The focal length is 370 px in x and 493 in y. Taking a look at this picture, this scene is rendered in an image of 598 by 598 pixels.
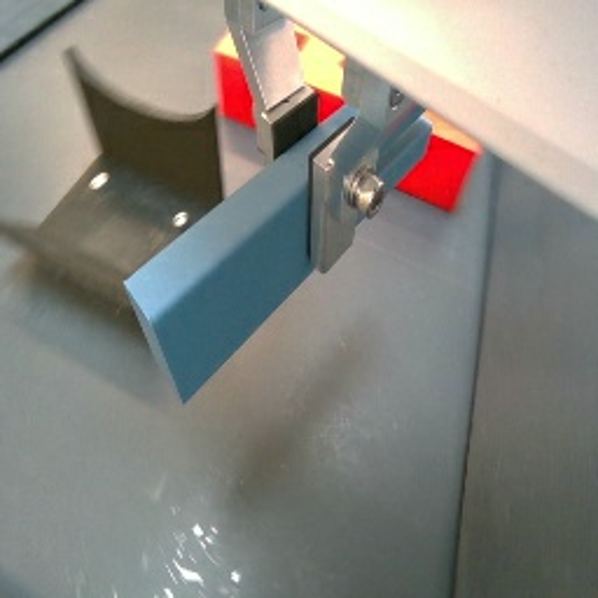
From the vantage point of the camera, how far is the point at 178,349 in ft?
0.381

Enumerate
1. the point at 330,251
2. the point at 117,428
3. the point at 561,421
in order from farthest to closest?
the point at 117,428 → the point at 561,421 → the point at 330,251

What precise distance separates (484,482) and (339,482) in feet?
0.264

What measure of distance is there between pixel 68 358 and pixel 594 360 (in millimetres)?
311

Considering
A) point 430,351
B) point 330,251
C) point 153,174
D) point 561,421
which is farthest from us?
point 153,174

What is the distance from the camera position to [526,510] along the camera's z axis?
180 mm

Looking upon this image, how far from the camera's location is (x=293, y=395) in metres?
0.235

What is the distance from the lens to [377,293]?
275mm

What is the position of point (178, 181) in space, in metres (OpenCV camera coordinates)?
(-0.091, -0.071, 0.292)

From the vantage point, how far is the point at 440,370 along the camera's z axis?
0.818 feet

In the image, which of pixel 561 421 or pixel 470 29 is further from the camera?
pixel 561 421

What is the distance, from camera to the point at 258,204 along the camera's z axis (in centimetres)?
12.7

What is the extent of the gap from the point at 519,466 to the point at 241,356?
0.552 feet

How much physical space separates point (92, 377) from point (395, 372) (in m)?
0.199

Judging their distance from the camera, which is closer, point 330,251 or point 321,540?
point 330,251

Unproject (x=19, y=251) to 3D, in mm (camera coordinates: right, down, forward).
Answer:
(-206, -27, 273)

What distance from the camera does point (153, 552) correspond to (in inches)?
7.57

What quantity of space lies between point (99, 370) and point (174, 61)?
0.279m

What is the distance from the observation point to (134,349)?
0.243 metres

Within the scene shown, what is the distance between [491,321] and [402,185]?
117 millimetres

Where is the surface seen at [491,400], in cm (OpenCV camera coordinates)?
(12.3, 4.7, 22.4)

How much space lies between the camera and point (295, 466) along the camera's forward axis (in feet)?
0.708
